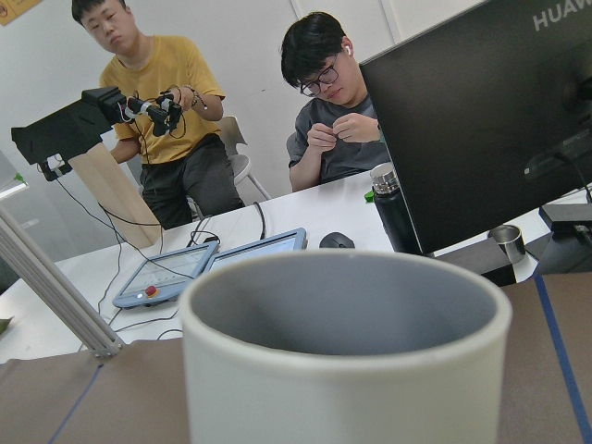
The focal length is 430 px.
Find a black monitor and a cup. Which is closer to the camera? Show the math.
Black monitor: pixel (486, 122), depth ≈ 57.0 cm
Cup: pixel (317, 346), depth ≈ 15.7 cm
Compare the depths: 15.7 < 57.0
Answer: cup
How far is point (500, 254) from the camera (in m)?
0.695
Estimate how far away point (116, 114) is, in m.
1.304
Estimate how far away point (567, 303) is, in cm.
52.9
